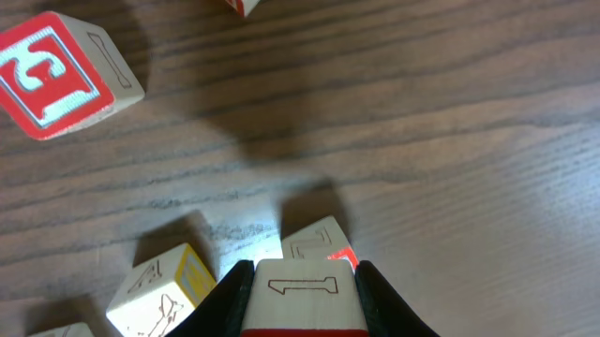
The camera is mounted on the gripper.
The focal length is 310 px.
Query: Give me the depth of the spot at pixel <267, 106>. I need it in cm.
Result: From the viewpoint of this photo, the spot at pixel <267, 106> is 13.4 cm away.
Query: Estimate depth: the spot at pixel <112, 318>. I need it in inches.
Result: The estimated depth of the spot at pixel <112, 318> from the camera is 4.6 in.
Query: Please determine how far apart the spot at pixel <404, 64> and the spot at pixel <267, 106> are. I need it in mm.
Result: Measured point to point, the spot at pixel <404, 64> and the spot at pixel <267, 106> are 66 mm apart.
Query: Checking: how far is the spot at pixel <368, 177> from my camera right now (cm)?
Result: The spot at pixel <368, 177> sits 15.3 cm from the camera.
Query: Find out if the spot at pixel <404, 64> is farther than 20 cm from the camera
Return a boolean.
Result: false
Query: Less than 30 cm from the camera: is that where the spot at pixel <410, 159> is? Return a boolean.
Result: true
